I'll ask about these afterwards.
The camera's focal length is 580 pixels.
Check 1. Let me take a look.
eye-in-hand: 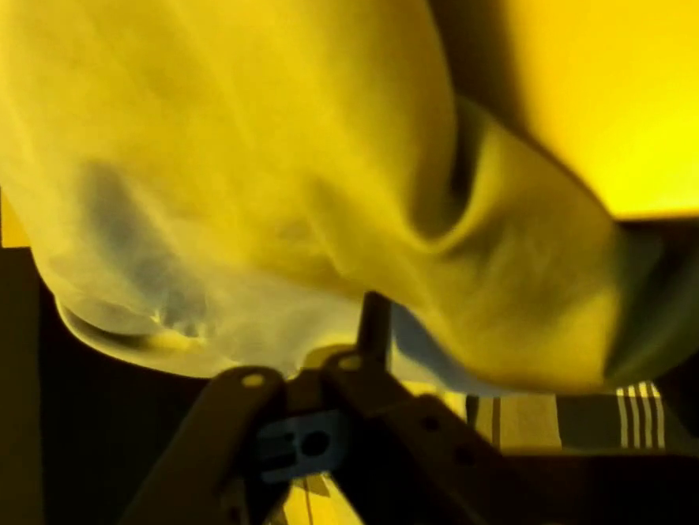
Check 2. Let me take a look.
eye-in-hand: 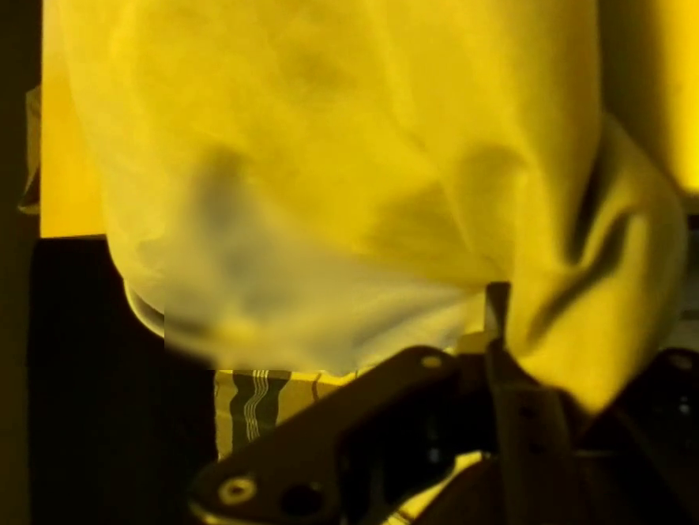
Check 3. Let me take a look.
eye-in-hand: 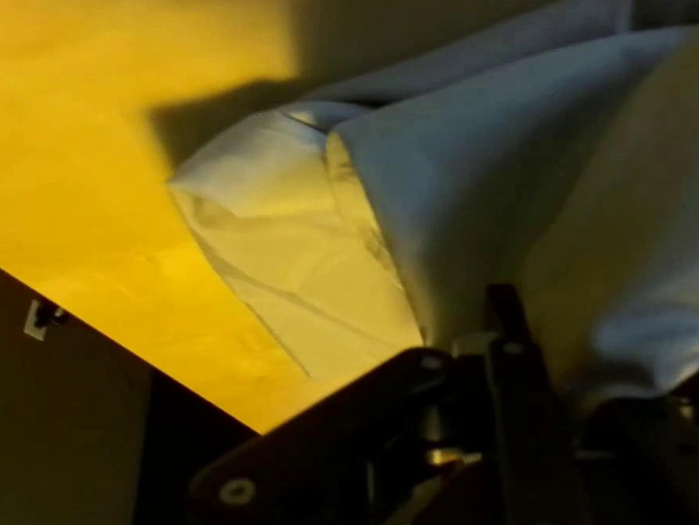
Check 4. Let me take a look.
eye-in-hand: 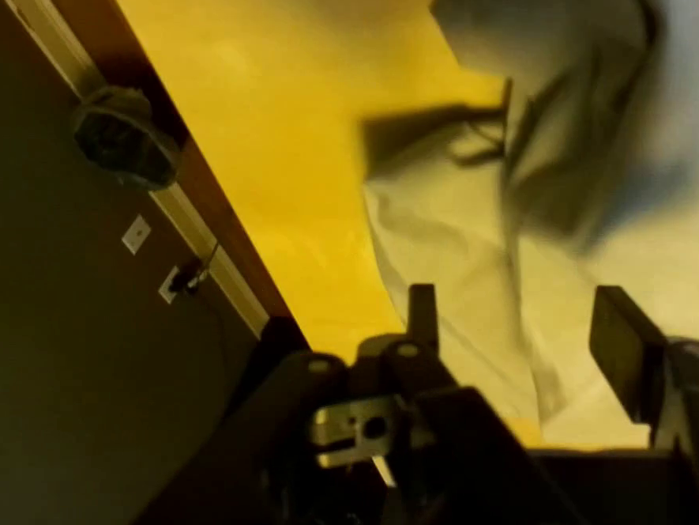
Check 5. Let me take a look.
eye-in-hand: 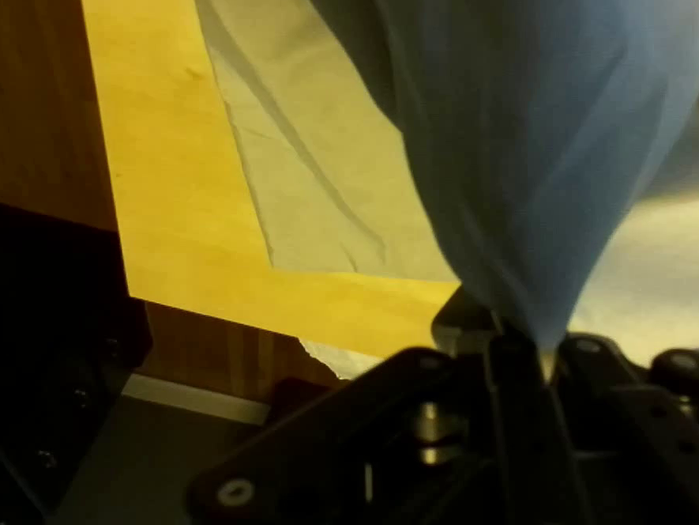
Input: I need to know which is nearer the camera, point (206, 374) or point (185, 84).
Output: Point (185, 84).
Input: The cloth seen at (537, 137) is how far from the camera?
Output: About 12.8cm.
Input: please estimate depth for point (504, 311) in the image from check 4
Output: About 26.5cm.
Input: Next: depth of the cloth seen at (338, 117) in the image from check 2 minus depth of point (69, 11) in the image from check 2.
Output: About -3.0cm.
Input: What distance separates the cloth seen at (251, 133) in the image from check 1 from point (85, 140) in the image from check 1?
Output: About 6.7cm.
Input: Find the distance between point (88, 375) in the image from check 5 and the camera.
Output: About 200.3cm.
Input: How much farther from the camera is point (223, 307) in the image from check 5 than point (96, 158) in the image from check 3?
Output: 17.6cm.
